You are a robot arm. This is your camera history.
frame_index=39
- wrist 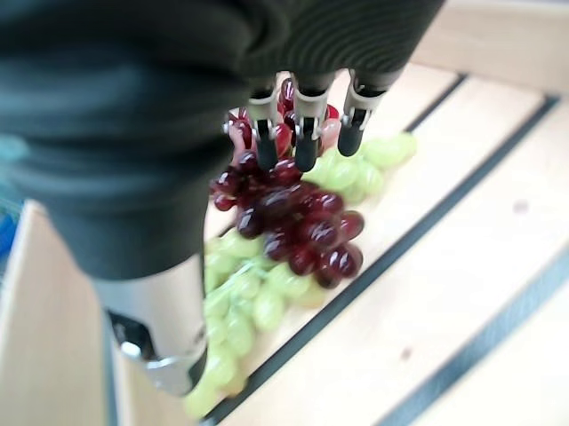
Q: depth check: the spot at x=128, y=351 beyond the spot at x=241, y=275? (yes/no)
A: No.
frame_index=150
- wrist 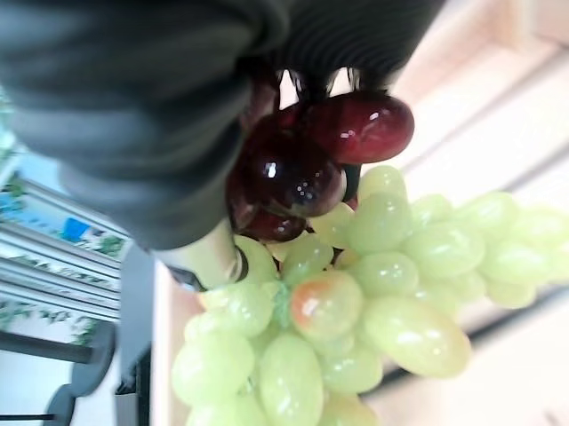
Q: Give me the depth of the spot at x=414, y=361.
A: 0.105 m.
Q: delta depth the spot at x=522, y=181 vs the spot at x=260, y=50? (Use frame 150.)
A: 0.200 m.
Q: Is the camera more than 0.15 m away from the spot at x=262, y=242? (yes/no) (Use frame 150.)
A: No.
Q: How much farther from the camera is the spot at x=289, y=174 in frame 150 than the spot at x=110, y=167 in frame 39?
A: 0.037 m.
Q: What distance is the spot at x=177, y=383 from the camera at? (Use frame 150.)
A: 0.105 m.
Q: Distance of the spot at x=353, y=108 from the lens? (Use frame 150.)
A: 0.086 m.
